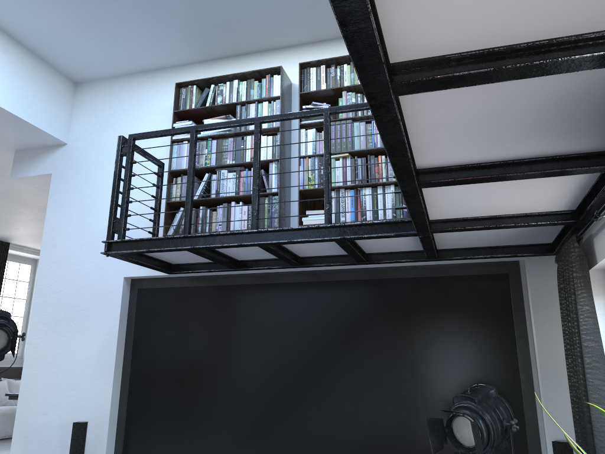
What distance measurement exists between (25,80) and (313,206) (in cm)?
298

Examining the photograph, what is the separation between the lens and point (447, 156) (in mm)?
2175

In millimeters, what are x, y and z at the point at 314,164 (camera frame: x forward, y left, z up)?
(4193, -97, 331)

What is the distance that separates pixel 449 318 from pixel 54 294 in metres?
3.56

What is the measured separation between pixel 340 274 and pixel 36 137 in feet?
11.0

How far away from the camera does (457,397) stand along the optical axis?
296 centimetres

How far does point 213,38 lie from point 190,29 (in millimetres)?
231

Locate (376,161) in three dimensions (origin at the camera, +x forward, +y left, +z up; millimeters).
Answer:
(4079, -573, 345)

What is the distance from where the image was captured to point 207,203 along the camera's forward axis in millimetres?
4500

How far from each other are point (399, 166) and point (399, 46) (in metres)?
0.72

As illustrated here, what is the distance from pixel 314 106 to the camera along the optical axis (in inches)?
169

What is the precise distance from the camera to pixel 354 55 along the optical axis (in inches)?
52.4

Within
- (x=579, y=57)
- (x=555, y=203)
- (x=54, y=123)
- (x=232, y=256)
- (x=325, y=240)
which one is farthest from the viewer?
(x=54, y=123)

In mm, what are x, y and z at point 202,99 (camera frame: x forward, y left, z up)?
(4726, 899, 960)

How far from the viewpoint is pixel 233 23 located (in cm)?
458

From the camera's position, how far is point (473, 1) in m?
1.25

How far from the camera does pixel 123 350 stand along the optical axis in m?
4.66

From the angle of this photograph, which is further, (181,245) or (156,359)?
(156,359)

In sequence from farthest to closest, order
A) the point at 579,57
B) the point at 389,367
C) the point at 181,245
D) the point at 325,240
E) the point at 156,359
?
the point at 156,359 → the point at 389,367 → the point at 181,245 → the point at 325,240 → the point at 579,57

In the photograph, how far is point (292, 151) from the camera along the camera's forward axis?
181 inches

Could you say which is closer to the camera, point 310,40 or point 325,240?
point 325,240

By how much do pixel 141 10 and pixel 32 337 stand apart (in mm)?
3115
